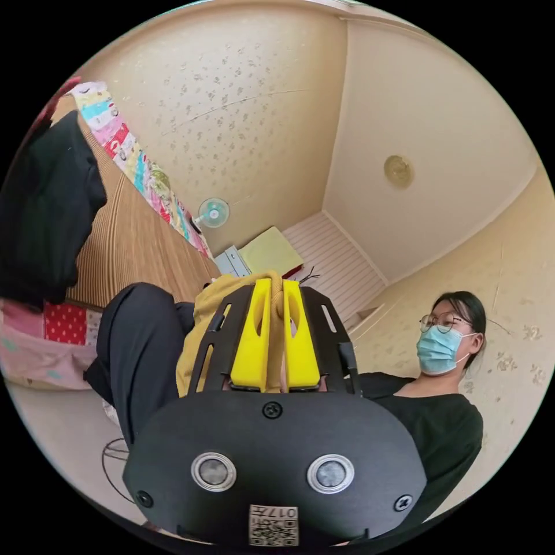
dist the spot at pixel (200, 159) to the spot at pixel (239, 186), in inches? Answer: 32.7
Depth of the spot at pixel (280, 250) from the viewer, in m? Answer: 3.598
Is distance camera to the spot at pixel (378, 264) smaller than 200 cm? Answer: No
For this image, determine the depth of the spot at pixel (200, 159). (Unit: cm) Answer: 156.7
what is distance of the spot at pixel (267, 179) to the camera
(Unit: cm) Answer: 249.0
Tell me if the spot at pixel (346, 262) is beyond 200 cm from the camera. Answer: Yes
